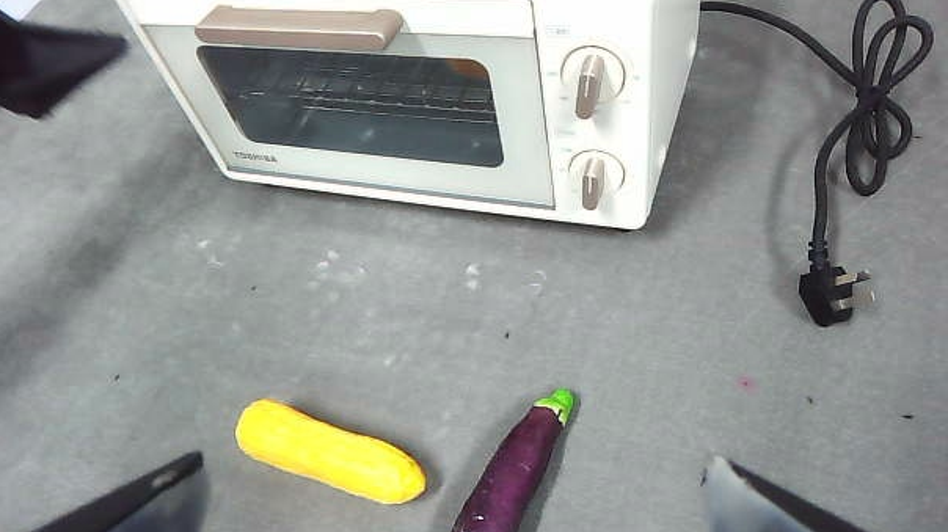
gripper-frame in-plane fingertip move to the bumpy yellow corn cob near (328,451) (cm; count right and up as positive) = -7.8, -15.0
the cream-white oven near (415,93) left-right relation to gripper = left
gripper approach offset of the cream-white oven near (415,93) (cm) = 37.6
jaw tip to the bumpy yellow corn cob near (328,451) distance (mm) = 311
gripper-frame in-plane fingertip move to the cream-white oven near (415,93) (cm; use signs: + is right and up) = -2.7, +5.1
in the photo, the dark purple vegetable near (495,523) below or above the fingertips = below
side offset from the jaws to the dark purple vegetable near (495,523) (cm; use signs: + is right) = +2.1
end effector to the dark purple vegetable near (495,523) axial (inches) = 8.1
